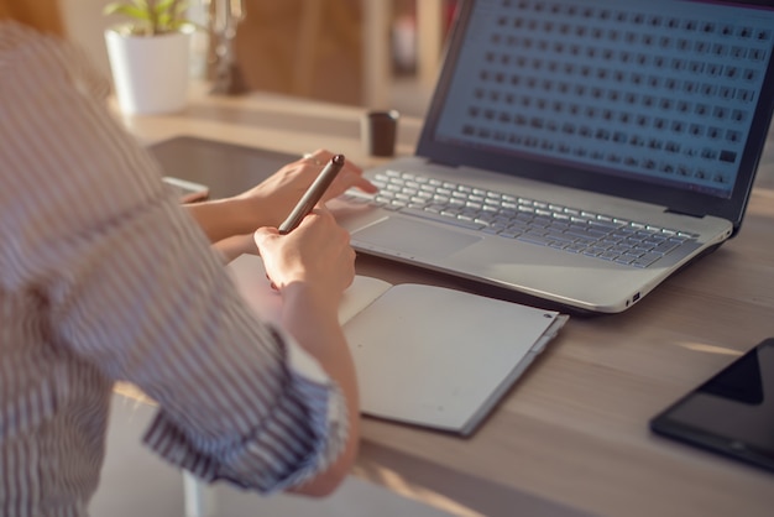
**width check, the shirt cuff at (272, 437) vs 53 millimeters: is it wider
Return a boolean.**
true

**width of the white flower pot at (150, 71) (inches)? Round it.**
5 inches

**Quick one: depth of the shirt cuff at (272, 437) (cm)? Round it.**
94 centimeters

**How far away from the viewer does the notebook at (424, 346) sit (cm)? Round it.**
107 centimeters

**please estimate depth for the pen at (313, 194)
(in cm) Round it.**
117 centimeters

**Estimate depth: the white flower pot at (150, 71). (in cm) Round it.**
177 centimeters

